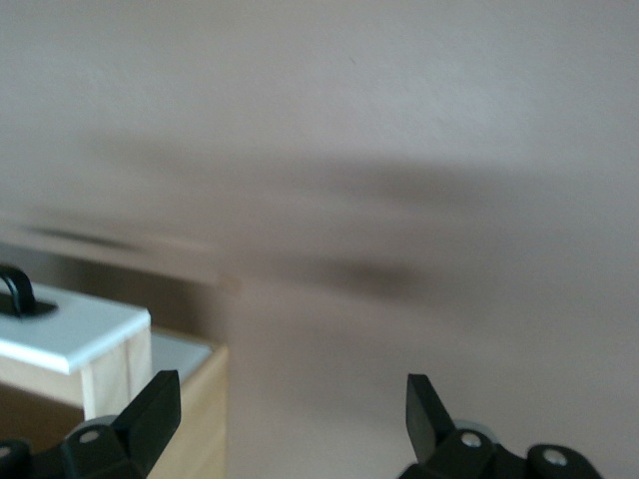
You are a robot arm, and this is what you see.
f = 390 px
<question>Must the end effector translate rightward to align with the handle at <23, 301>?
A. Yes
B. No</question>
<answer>B. No</answer>
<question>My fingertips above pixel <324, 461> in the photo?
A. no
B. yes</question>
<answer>B. yes</answer>
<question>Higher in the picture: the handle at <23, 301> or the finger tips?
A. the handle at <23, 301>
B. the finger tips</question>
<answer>A. the handle at <23, 301></answer>
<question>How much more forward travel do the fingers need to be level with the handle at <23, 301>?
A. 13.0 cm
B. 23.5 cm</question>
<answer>A. 13.0 cm</answer>
